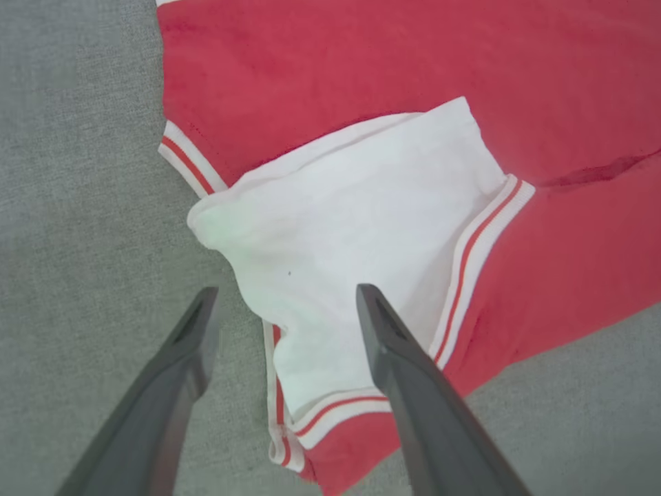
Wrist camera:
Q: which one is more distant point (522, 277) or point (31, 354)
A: Point (522, 277) is more distant.
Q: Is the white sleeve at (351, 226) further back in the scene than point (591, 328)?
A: No.
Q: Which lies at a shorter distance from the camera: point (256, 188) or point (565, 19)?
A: Point (256, 188) is in front.
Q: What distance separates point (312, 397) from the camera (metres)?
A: That's 0.181 meters.
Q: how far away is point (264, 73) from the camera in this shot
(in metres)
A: Approximately 0.187 meters.
